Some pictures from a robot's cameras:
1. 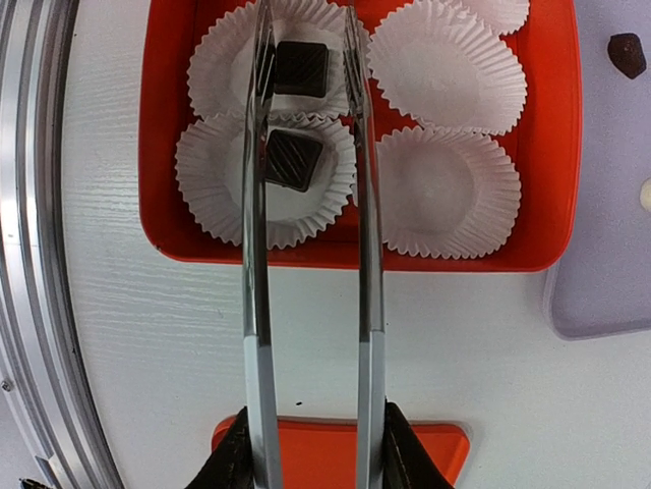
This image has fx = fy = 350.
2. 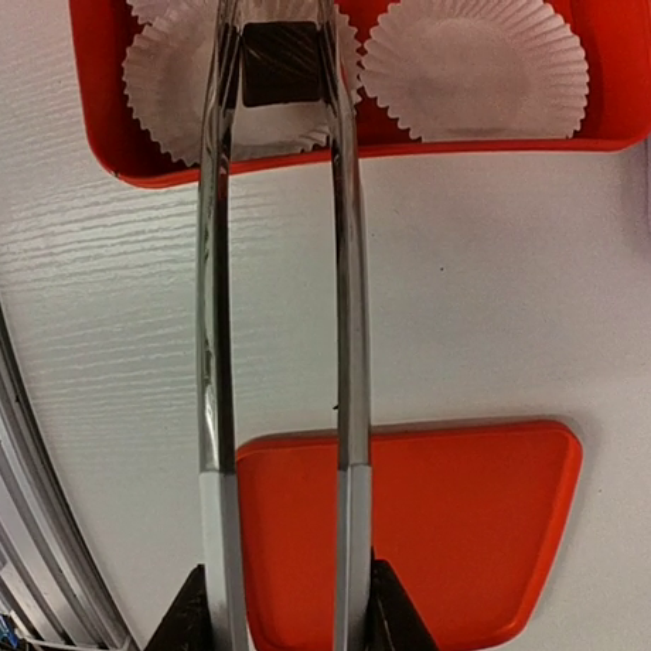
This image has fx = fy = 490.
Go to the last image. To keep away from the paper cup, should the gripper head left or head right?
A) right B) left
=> B) left
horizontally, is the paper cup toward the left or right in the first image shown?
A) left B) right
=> B) right
